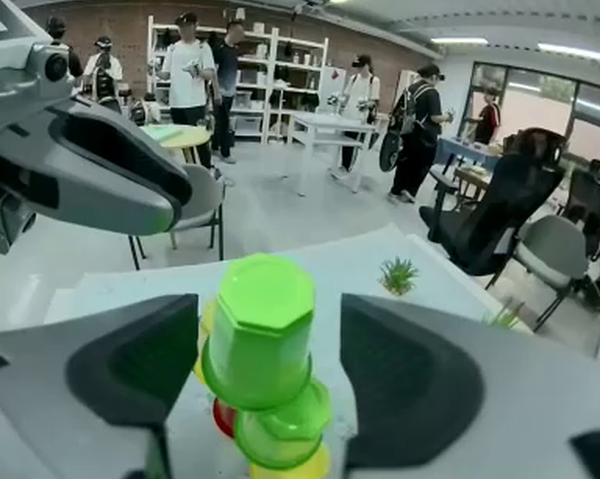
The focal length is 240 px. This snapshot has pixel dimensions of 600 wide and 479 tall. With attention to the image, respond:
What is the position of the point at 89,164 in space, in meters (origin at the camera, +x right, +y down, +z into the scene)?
(-0.100, -0.031, 0.082)

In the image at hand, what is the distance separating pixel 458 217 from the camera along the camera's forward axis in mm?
1499

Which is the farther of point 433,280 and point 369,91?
point 369,91

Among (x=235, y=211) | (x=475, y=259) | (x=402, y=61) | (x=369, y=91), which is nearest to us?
(x=475, y=259)

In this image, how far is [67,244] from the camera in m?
1.263

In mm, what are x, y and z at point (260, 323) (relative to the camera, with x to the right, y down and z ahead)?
(-18, 40, 111)

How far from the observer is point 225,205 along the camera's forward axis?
2.130 m

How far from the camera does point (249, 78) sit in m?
3.169

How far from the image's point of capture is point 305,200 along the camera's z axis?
245.9 centimetres

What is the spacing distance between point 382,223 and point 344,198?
53.6 centimetres

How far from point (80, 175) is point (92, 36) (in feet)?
16.183

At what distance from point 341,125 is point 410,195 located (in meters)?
1.261

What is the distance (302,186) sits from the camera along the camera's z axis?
2.494m

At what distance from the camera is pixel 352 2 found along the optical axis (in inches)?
112.85

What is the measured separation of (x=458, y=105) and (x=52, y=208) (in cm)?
692.4

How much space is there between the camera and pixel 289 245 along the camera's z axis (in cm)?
184.1

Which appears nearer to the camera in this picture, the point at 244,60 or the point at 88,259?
the point at 88,259
